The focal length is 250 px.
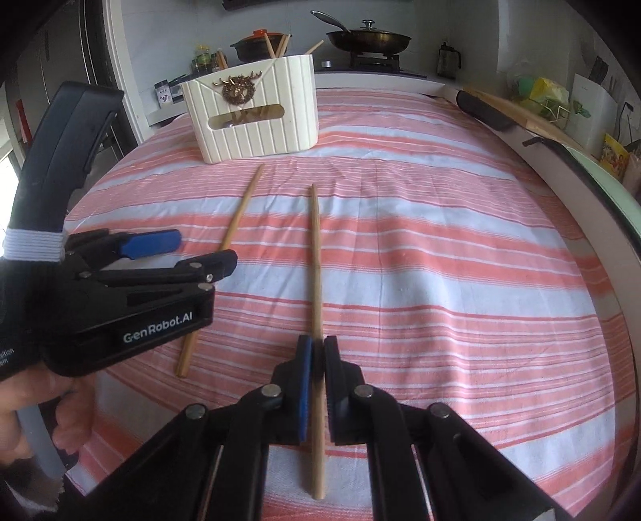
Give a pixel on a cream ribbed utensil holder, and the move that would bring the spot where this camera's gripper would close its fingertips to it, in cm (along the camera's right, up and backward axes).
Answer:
(256, 116), offset (-7.0, 22.1, -10.5)

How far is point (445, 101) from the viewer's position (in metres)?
0.487

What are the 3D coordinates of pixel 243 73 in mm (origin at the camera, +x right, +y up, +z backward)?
(-78, 218, -189)

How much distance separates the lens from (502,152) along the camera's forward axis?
0.903 ft

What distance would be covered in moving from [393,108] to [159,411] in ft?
1.839

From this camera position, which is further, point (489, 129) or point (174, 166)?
point (489, 129)

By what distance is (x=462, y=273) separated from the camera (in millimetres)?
146

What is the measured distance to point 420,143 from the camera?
0.276 meters

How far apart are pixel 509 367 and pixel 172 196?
348 mm

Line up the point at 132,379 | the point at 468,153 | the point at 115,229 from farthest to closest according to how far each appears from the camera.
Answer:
the point at 468,153 > the point at 115,229 > the point at 132,379

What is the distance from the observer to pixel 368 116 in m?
0.343

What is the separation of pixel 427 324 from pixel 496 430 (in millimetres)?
75

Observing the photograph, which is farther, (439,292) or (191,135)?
(191,135)

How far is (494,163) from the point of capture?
24.7 centimetres

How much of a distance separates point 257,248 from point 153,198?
0.645 feet

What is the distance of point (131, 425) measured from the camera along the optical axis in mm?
96

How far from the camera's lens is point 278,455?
91 mm

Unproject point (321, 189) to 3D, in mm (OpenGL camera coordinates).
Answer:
(5, 80, -215)
